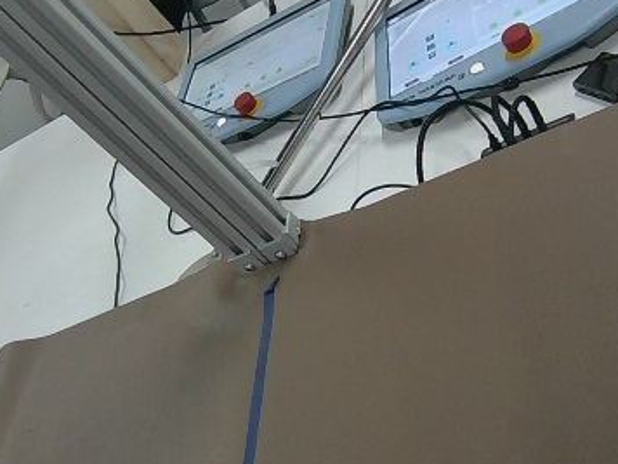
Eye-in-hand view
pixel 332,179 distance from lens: 91 centimetres.
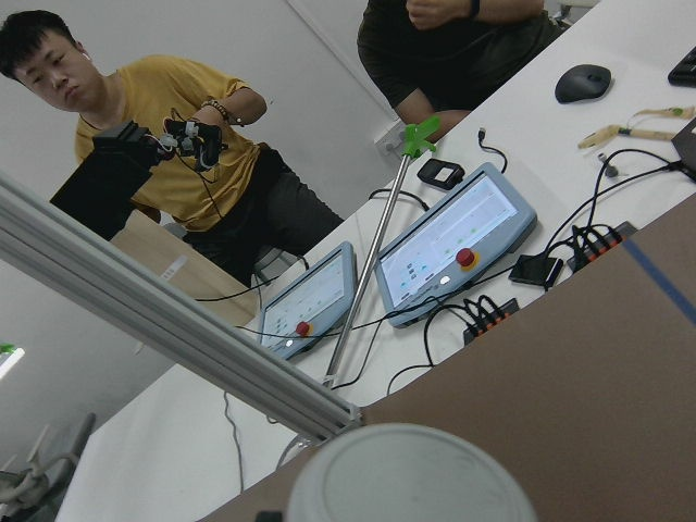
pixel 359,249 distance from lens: 114 centimetres.
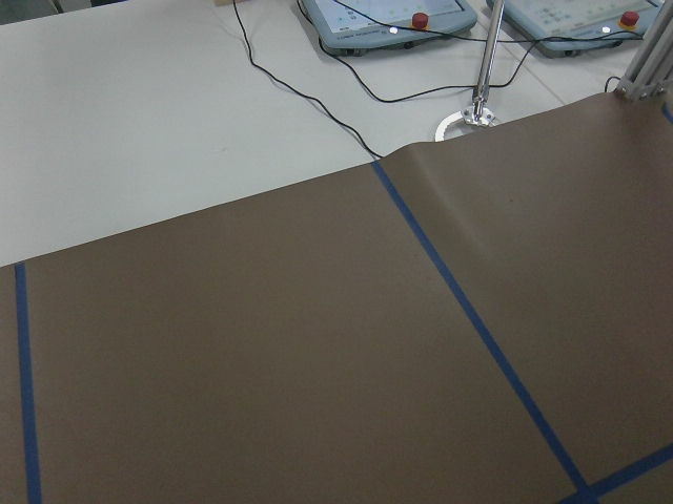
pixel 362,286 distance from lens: 49 centimetres.
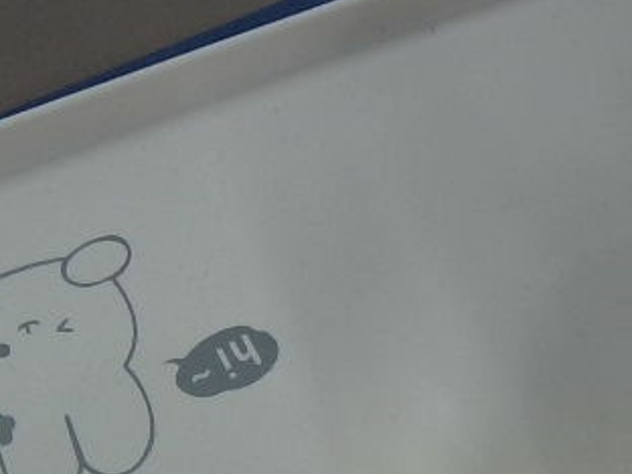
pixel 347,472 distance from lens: 24 centimetres.
